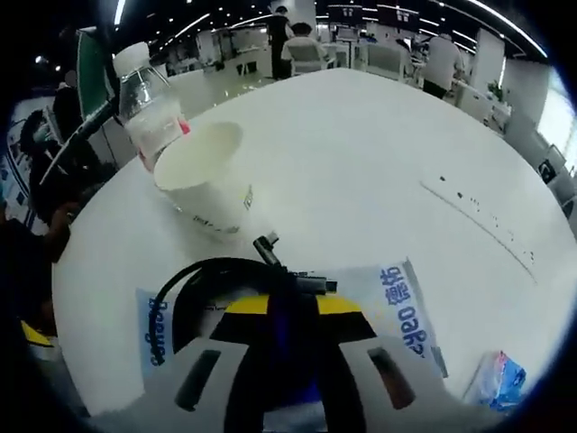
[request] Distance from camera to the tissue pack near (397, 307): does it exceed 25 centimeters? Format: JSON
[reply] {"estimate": false}
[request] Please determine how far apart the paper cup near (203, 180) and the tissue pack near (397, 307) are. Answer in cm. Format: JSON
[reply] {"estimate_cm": 14.4}
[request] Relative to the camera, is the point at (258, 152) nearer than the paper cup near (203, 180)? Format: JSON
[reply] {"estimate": false}
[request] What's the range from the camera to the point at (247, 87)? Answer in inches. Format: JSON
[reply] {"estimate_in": 109.9}
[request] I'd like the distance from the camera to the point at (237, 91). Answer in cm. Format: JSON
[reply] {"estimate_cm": 267.0}
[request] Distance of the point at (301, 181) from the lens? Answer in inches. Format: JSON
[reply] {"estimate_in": 7.8}
